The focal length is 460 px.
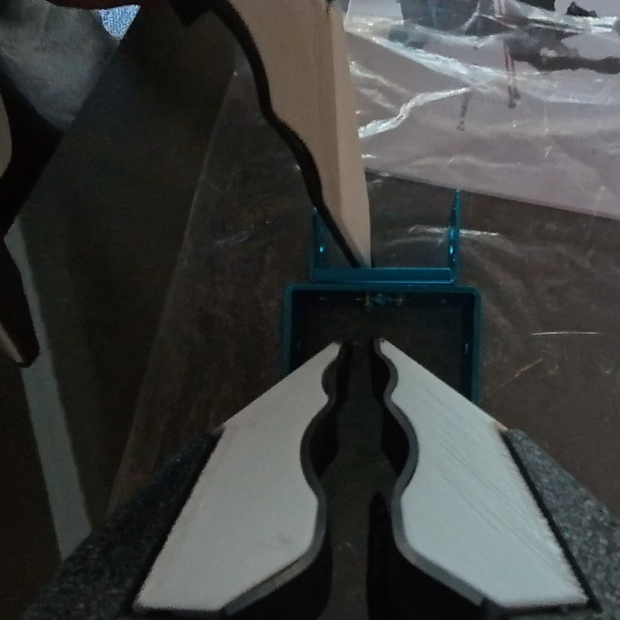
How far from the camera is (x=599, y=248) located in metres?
0.147

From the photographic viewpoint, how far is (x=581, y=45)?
159 millimetres

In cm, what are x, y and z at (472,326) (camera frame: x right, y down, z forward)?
(4.8, 0.6, 13.0)

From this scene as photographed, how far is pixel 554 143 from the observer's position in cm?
15.6

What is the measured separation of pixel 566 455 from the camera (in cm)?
13.7

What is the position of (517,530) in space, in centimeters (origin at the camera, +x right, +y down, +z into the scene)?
(3.3, 3.5, 6.5)

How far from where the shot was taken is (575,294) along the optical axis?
5.74 inches

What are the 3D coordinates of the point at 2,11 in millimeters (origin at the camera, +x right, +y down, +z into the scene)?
(-110, -105, 208)

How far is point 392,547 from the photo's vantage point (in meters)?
0.073

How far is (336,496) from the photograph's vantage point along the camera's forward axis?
0.148 m

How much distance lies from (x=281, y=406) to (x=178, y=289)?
0.276ft

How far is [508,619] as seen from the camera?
2.07 inches

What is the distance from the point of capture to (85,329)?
0.175 meters
